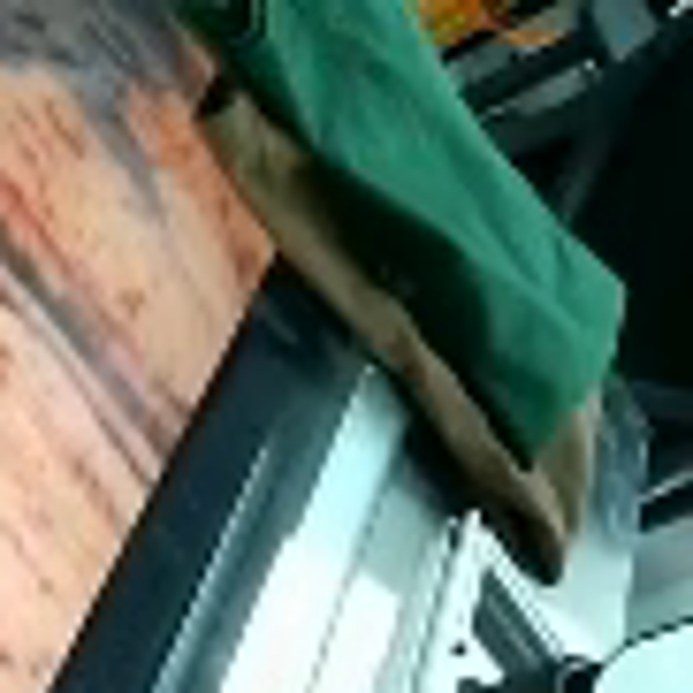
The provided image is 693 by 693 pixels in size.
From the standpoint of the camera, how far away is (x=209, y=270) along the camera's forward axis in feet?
2.839

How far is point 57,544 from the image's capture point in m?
0.686

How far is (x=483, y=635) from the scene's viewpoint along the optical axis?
94.2 cm

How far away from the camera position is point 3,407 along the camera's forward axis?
690 mm

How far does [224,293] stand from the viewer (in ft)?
2.847

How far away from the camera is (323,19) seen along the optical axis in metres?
0.970

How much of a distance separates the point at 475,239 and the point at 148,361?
0.256 m

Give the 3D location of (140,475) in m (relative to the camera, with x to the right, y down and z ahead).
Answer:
(-0.084, 0.053, 0.749)

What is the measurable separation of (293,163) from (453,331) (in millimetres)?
133

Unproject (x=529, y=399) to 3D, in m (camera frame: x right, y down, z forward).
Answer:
(0.102, 0.029, 1.021)

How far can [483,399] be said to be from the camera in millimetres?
1014

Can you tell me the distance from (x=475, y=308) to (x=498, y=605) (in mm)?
160

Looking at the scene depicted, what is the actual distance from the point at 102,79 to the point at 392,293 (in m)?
0.212

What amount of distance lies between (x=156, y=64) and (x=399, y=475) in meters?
0.239

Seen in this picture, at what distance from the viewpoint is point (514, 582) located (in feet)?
3.234

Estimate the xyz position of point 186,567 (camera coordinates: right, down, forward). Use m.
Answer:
(-0.066, 0.091, 0.754)

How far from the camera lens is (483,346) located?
99.8 centimetres

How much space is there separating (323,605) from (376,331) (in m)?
0.185
